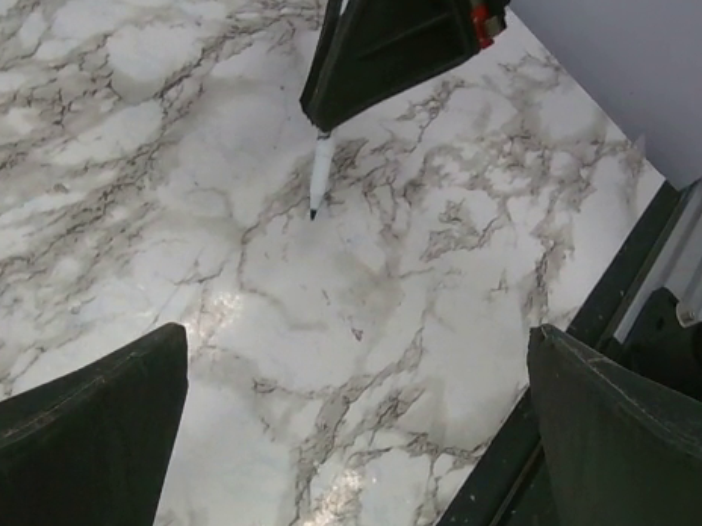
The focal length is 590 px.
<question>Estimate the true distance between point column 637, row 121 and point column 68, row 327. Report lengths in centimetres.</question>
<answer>Straight line: 60.8 cm.</answer>
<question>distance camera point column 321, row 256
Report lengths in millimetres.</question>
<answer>Its depth is about 377 mm.</answer>
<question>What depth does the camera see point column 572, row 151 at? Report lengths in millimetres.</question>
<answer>I'd say 551 mm.</answer>
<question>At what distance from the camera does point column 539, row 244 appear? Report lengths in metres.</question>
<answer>Close to 0.474 m.</answer>
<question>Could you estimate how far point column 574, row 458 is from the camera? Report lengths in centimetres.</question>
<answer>I'd say 11.5 cm.</answer>
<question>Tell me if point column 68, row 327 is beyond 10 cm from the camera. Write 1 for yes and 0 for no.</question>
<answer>1</answer>
